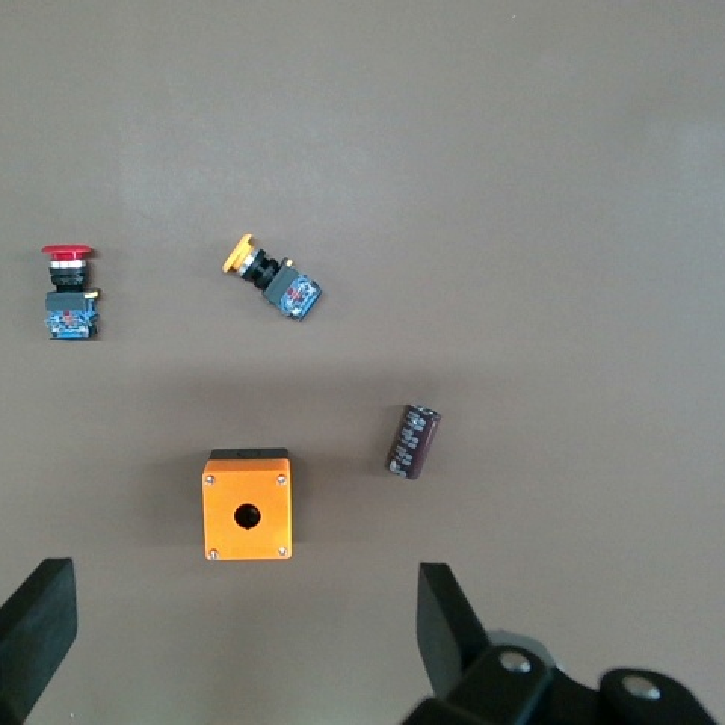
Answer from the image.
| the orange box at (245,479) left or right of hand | left |
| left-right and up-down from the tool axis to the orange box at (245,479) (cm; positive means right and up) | (-2.3, -7.1) |
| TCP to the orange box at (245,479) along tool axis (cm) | 31.1 |
